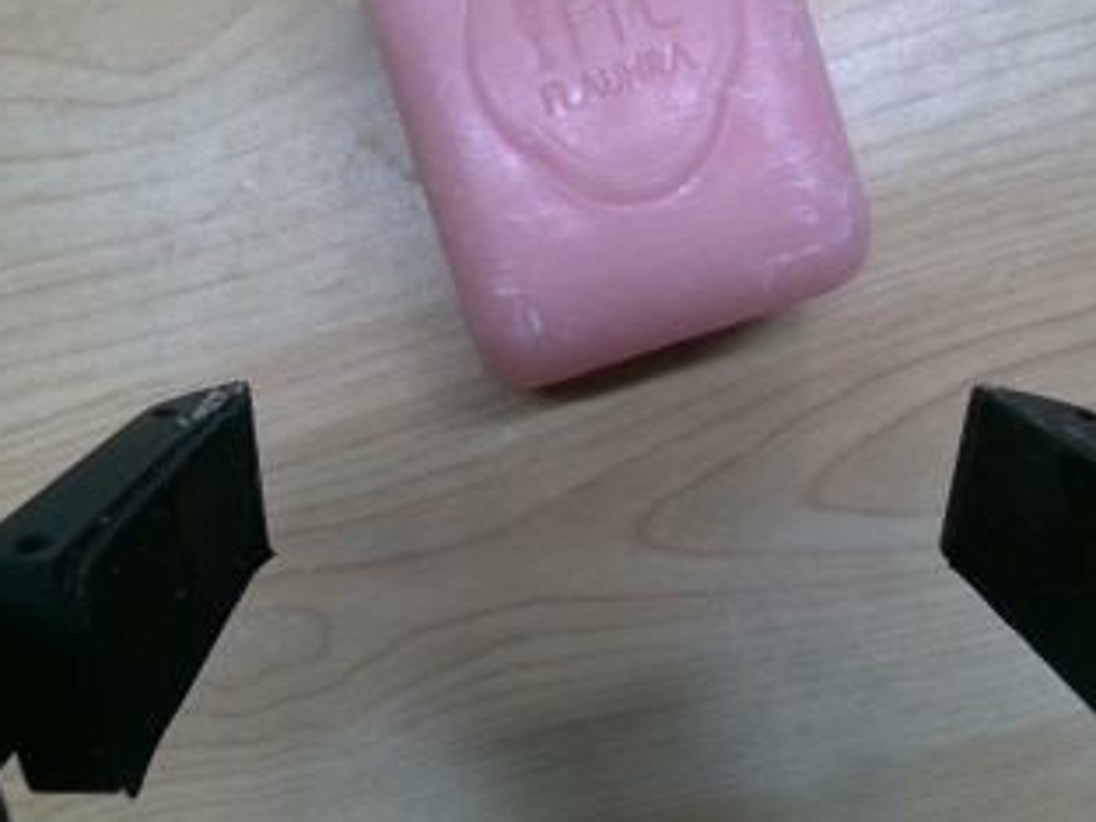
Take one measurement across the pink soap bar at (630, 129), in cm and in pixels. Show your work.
Real size ≈ 4.9 cm
Endpoints: (430, 193), (823, 68)
Size in the image = √((823 - 430)² + (193 - 68)²) = 412 px
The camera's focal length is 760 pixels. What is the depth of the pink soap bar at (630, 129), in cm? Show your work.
Depth = focal length · real size / size in the image = 760 · 4.9 / 412 = 9.0 cm
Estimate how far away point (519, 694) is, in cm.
12.6
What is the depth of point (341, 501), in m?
0.125
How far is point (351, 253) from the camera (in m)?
0.122
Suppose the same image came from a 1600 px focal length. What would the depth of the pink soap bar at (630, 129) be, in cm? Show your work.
Depth = focal length · real size / size in the image = 1600 · 4.9 / 412 = 19.0 cm
